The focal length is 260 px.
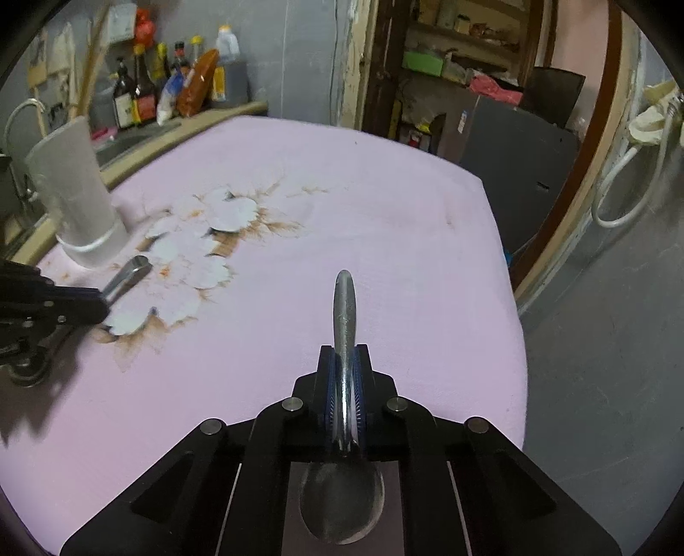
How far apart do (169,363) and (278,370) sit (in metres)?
0.066

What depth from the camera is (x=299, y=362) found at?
0.443ft

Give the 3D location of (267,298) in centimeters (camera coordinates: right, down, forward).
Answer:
(-4.5, 0.8, 16.1)

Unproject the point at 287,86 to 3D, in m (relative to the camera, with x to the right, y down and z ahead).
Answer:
(-0.136, -0.525, 0.536)

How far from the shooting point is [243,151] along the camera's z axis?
0.306m

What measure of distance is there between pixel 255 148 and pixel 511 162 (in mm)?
959

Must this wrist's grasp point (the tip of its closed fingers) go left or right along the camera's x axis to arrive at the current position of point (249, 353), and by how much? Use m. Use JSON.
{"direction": "left", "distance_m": 0.050}

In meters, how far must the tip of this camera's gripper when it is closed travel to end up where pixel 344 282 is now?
0.050

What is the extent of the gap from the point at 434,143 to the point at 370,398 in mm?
1622

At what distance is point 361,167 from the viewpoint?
0.292 metres

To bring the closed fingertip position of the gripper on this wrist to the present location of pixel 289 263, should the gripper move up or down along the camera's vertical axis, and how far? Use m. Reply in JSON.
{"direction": "up", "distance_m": 0.052}

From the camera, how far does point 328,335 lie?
0.147 m

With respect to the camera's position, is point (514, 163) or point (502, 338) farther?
point (514, 163)

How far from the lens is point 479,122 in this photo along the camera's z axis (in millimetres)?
714

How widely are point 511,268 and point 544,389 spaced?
50.5 cm

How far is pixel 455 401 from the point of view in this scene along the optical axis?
12.3cm

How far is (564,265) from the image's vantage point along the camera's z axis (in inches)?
23.77

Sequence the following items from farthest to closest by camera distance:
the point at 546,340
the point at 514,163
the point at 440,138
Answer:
the point at 440,138, the point at 514,163, the point at 546,340

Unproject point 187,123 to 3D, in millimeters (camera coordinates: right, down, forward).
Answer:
(-352, -378, 450)

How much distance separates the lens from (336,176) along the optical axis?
0.271m

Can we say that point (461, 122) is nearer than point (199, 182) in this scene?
No

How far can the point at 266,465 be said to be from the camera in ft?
0.174

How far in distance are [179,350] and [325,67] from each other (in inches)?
26.66

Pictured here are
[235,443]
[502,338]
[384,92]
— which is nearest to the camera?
[235,443]

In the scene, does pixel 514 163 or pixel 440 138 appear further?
pixel 440 138

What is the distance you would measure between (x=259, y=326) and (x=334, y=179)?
18.7 cm

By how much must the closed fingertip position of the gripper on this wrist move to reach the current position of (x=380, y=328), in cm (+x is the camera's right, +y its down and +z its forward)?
(2.3, -1.1, 2.3)
